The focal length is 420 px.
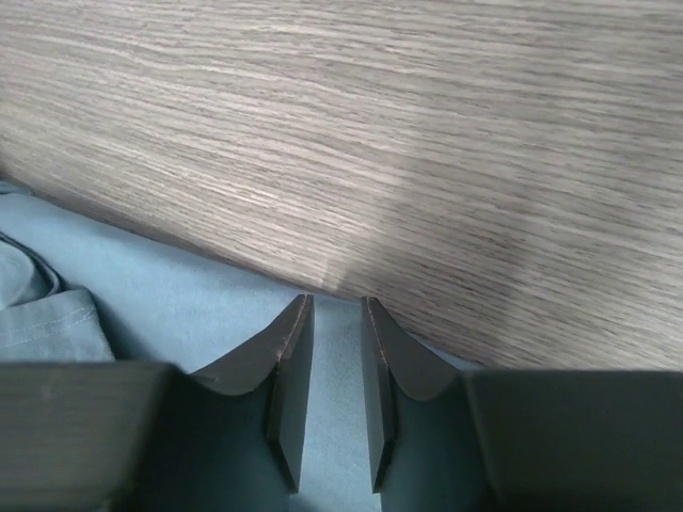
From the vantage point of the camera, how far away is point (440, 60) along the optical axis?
0.127 meters

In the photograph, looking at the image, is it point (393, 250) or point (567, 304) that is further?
point (393, 250)

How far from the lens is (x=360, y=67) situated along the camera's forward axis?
0.457 ft

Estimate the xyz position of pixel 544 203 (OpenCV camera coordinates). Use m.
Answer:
(0.058, -0.015, 0.120)

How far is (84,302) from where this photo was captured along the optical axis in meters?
0.218

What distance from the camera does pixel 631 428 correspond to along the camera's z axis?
32 millimetres

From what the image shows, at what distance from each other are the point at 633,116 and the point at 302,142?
102 mm

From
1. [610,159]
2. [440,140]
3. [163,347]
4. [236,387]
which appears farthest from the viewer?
[163,347]

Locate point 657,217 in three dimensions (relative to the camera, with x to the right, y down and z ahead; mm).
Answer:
(82, -10, 108)

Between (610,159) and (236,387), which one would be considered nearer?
(236,387)

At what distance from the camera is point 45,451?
0.031m

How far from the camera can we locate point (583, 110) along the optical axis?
0.112 metres

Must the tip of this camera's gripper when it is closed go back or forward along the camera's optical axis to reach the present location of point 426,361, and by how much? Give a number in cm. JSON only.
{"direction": "back", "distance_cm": 6.2}

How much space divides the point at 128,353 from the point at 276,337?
15.6 centimetres

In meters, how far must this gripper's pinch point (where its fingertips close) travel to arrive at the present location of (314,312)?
0.010

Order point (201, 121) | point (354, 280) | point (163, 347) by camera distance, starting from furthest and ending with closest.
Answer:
point (163, 347) → point (201, 121) → point (354, 280)

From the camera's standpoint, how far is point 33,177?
24.4cm

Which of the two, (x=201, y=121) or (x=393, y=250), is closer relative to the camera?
(x=393, y=250)

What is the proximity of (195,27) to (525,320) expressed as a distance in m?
0.167

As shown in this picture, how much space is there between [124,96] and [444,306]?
17.5cm

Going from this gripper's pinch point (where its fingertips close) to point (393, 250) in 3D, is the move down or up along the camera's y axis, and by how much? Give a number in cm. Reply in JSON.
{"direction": "up", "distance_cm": 2.0}

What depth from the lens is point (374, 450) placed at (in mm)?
116

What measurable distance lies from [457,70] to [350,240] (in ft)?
0.214

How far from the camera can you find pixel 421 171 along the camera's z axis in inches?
5.34

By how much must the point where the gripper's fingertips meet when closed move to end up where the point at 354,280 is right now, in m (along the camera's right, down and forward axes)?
(0.007, -0.009, 0.005)

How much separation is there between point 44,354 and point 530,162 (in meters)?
0.239

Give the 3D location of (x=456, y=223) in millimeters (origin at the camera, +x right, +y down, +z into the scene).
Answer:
(36, -10, 133)
